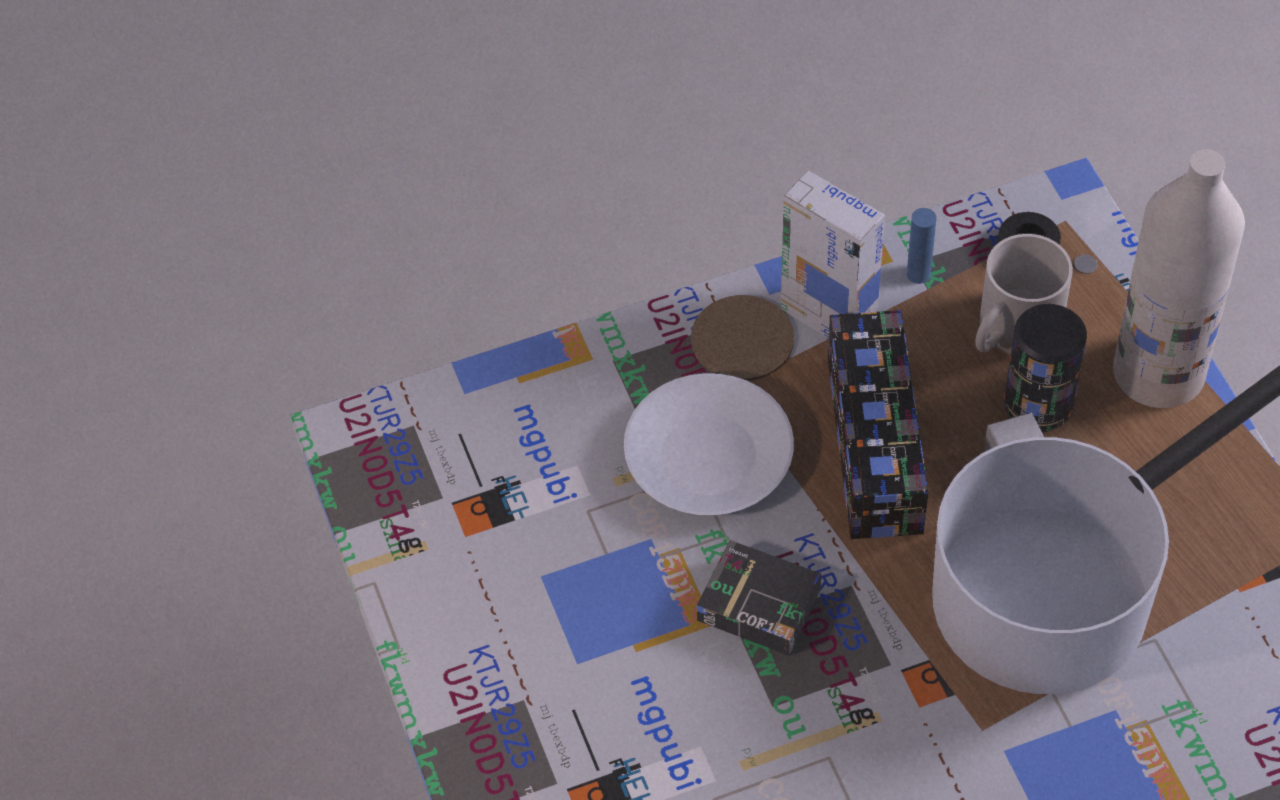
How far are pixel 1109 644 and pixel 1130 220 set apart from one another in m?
1.359

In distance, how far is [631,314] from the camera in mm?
2574

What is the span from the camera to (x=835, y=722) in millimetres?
2315

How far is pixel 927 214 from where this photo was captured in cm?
252.0

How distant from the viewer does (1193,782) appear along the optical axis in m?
2.273

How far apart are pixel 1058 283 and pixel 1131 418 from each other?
0.492 ft

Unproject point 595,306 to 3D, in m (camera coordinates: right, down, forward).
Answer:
(-0.059, -0.123, 3.471)

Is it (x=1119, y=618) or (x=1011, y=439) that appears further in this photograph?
(x=1011, y=439)

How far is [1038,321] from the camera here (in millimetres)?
2404

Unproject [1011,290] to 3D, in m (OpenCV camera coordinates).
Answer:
(0.363, -0.107, 2.571)

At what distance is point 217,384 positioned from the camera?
3.418 metres

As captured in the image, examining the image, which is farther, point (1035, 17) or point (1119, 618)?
point (1035, 17)

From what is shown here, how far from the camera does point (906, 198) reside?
3559 mm

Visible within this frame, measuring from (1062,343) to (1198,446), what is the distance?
0.520 ft

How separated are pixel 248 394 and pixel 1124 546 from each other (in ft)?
4.572

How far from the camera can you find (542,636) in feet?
7.785

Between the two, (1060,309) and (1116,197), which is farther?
(1116,197)
